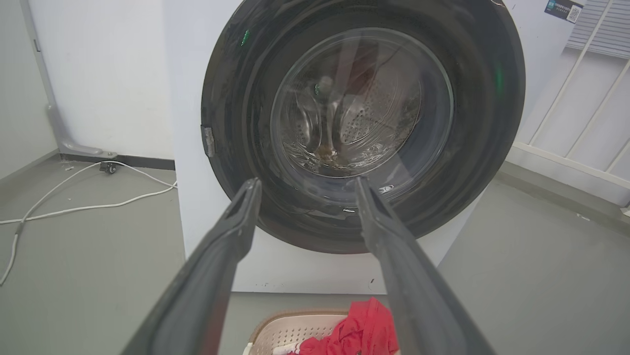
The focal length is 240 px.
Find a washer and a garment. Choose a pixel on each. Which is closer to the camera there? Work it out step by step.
Washer: pixel (346, 89), depth ≈ 41.1 cm
Garment: pixel (364, 333), depth ≈ 45.9 cm
Comparison: 41.1 < 45.9
Closer to the camera: washer
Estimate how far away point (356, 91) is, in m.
0.415
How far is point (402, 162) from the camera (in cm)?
46.5
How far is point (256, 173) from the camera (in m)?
0.410
